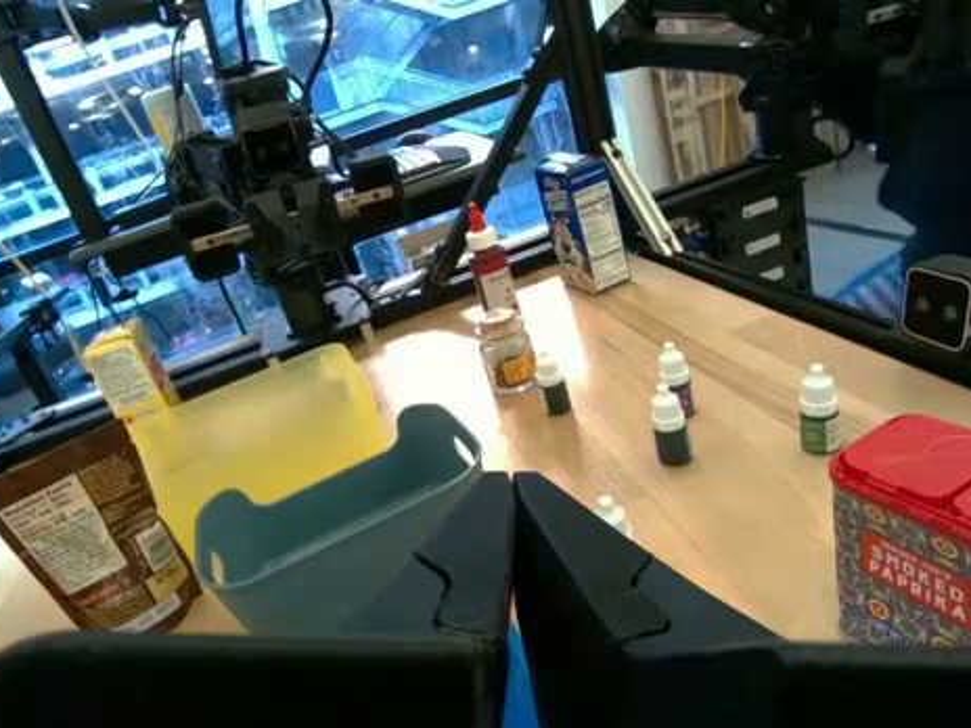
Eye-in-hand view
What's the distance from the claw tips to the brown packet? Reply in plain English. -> About 33.0 centimetres from the brown packet.
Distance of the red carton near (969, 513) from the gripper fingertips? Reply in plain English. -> It measures 16.8 centimetres.
